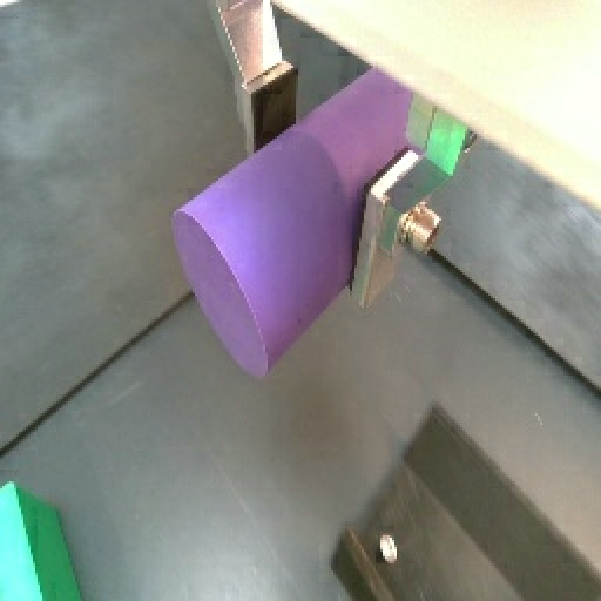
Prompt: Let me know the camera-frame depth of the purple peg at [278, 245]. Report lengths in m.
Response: 0.12 meters

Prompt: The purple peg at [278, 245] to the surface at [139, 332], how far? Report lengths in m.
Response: 0.24 meters

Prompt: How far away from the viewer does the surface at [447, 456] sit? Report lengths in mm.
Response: 251 millimeters

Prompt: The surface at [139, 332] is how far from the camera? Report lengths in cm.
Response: 32 centimeters

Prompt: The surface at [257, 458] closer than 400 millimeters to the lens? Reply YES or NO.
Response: YES

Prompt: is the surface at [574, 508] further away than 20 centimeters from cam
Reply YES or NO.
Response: YES

